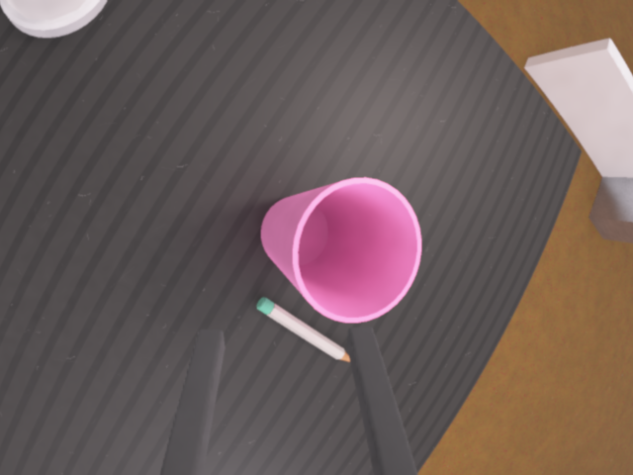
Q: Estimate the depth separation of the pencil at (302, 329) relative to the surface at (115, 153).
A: 6.1cm
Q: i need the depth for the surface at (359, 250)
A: 31.0cm
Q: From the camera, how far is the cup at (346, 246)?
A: 32.5cm
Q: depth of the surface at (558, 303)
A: 149.8cm
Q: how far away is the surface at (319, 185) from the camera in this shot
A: 34.8cm
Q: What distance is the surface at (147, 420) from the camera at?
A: 31.3cm
